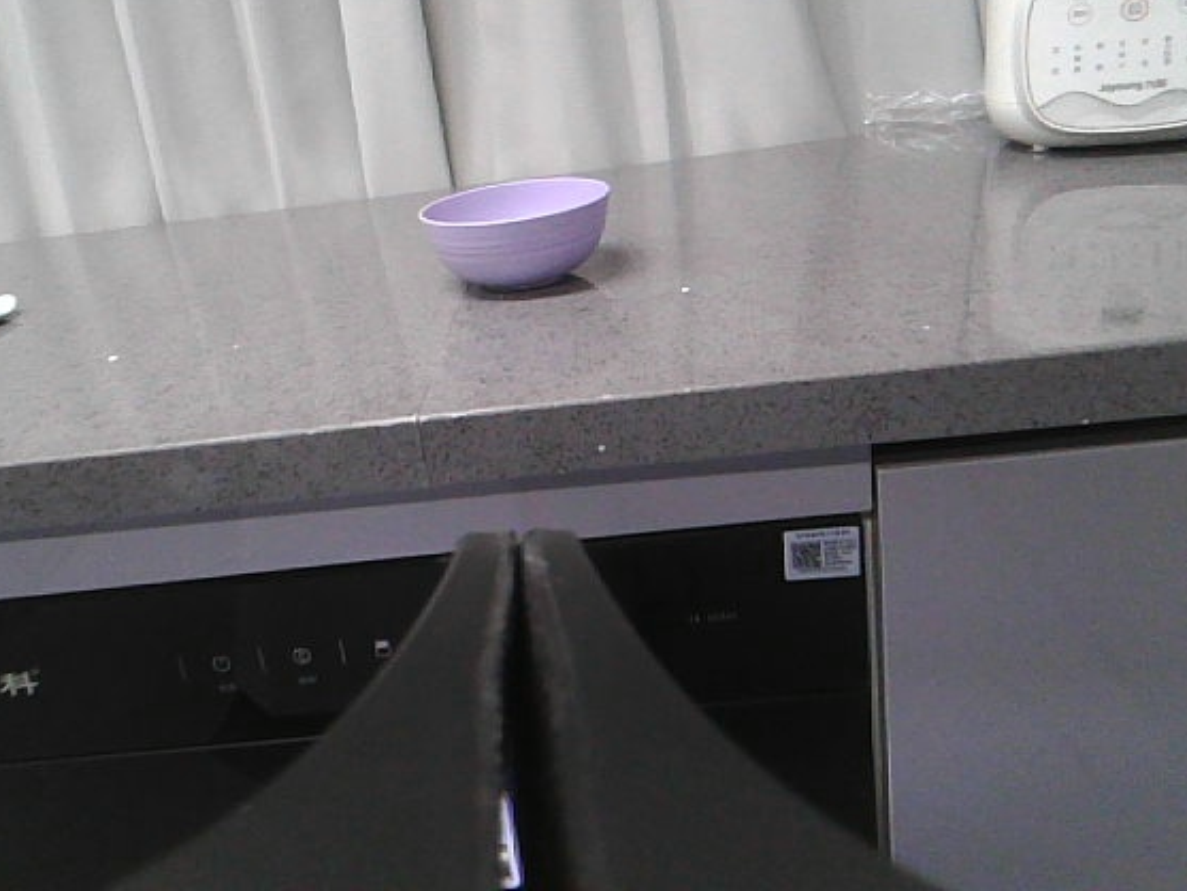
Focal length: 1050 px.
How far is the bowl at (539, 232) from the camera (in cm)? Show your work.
Actual size ≈ 11.5 cm
Edges: (432, 246), (604, 224)
Apparent size = √((604 − 432)² + (246 − 224)²) = 173 px
Depth = focal length × actual size ÷ apparent size = 1050 × 11.5 ÷ 173 = 69.8 cm
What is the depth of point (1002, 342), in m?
0.520
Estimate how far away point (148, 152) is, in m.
1.166
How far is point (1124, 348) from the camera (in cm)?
49.7
